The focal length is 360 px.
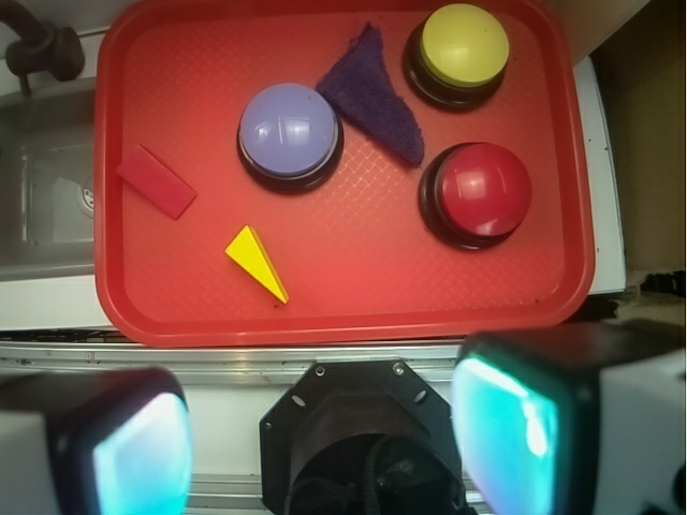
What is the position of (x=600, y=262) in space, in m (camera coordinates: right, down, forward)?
(0.241, 0.000, 0.297)

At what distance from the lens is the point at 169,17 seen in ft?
0.968

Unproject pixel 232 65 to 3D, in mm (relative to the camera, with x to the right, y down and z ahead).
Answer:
(-81, -170, 298)

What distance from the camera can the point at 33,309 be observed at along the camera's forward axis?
29.0 cm

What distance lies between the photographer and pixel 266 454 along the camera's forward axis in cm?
26.4

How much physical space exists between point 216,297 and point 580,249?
30.5 centimetres

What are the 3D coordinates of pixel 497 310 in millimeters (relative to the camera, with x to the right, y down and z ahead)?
(141, 39, 288)

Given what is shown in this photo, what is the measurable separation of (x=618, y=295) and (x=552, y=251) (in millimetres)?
80

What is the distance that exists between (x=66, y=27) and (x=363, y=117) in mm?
280

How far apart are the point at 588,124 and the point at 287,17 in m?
0.288

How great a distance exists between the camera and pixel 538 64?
301 mm

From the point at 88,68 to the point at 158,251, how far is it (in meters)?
0.184

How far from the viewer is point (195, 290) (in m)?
0.291

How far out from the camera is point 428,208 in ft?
0.918

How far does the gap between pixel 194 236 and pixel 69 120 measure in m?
0.161

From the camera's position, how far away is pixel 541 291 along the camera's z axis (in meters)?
0.292

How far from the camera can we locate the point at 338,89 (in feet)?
0.920

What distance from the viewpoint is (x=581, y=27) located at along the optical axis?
0.889ft
